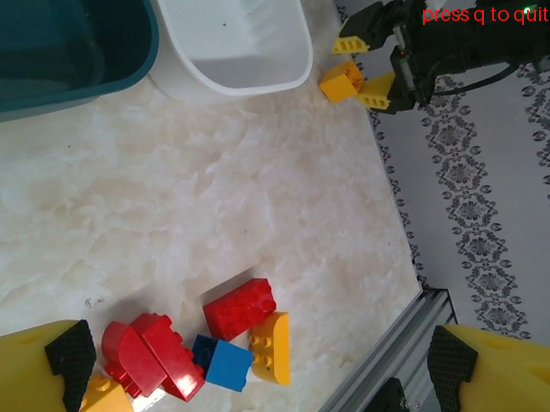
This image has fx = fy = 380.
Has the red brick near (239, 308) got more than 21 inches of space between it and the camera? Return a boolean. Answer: false
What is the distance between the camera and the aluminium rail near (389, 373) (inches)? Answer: 19.5 inches
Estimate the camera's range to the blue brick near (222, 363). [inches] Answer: 11.4 inches
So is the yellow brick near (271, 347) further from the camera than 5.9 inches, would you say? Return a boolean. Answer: true
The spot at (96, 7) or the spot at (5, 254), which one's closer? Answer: the spot at (5, 254)
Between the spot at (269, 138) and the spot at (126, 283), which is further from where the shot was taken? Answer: the spot at (269, 138)
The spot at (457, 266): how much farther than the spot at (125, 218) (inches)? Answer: 13.3 inches
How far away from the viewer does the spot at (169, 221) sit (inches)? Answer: 12.1 inches
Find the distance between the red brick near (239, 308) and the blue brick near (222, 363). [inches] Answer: 1.9 inches
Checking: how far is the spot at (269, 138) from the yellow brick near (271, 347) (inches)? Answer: 8.3 inches
